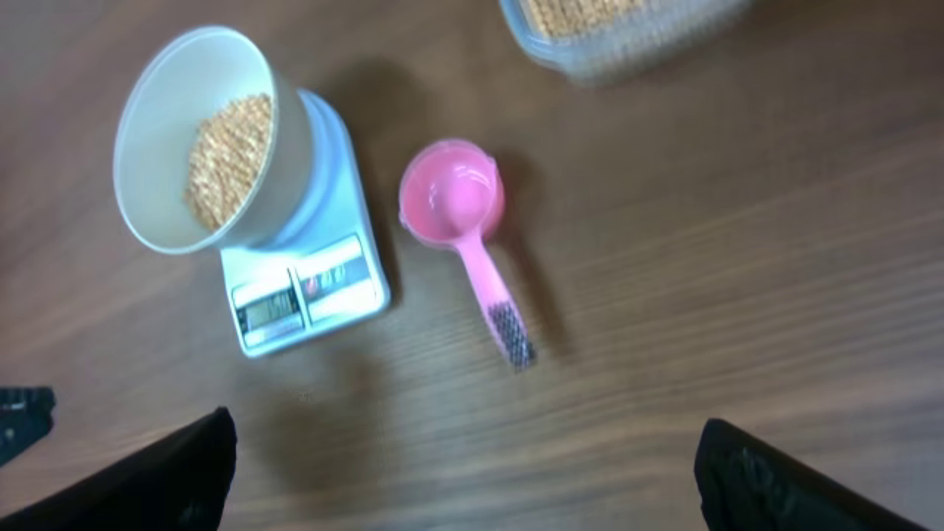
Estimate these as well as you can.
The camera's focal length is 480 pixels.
Prompt: How far apart sideways are the gripper tips and the white bowl seen at [208, 71], and in what direction?
Response: 212 mm to the left

Prompt: I need to center on the scale seen at [306, 280]. Shift left or right?
Response: left

Prompt: Lateral offset direction of the pink scoop seen at [450, 186] relative to the TCP: left or right?
Response: left

Prompt: Please report the up or down distance, in the wrist camera image, between the gripper's pointing line and the white bowl seen at [208, 71].
Response: 54 mm up

Prompt: Robot self-check: advance 500 mm in gripper direction; still short of the pink scoop seen at [450, 186]?
Response: no

